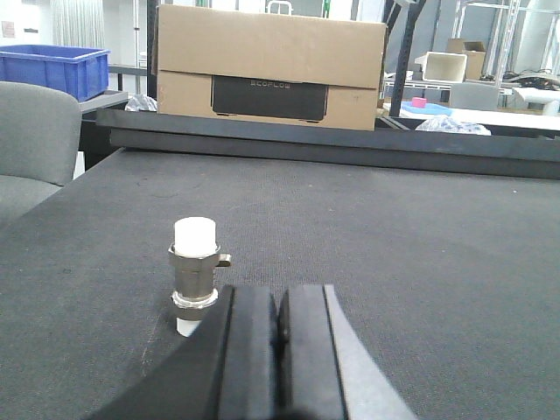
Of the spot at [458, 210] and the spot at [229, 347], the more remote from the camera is the spot at [458, 210].
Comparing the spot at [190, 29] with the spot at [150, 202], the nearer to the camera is the spot at [150, 202].
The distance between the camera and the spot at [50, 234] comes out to 51.9 cm.
